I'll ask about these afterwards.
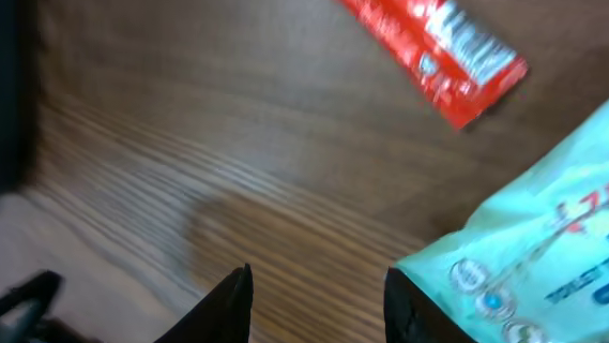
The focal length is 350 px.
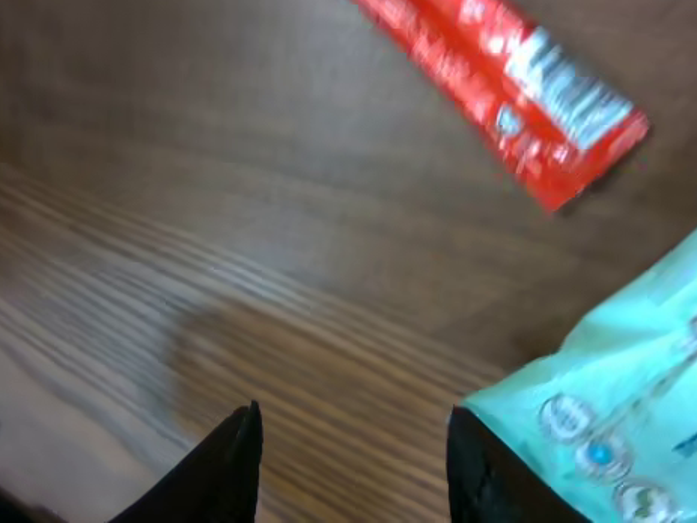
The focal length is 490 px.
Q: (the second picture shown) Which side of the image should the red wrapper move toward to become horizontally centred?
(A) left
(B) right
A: A
